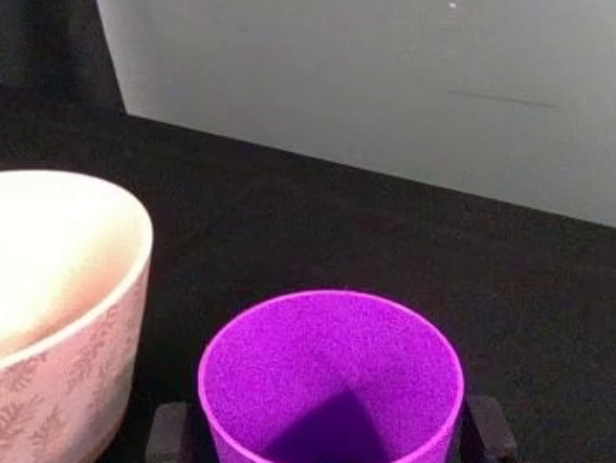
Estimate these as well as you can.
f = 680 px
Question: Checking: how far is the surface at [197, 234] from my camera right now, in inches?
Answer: 15

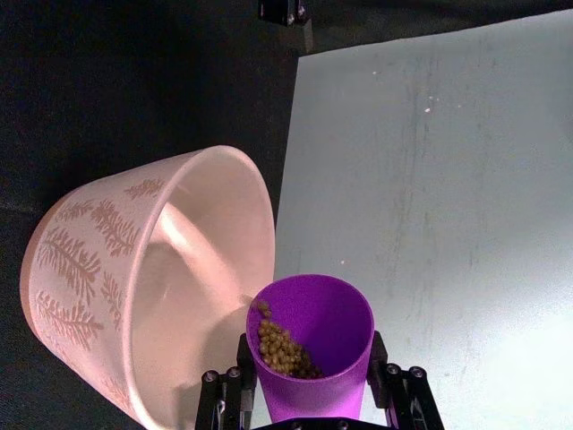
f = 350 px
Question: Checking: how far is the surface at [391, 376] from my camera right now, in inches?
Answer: 5

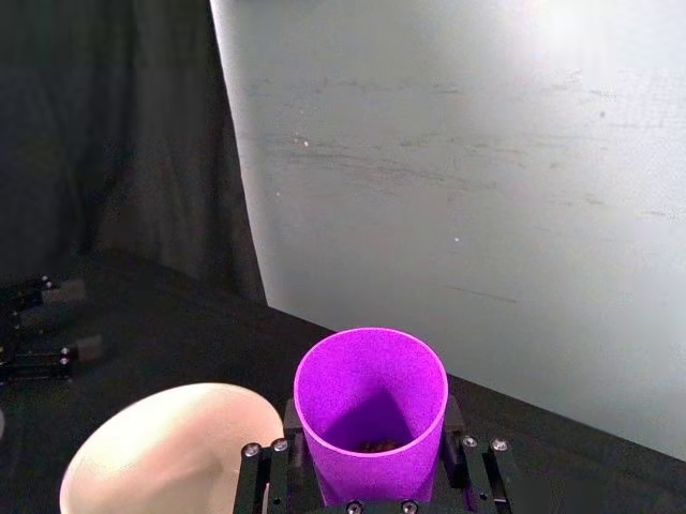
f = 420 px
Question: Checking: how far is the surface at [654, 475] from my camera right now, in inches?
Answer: 13

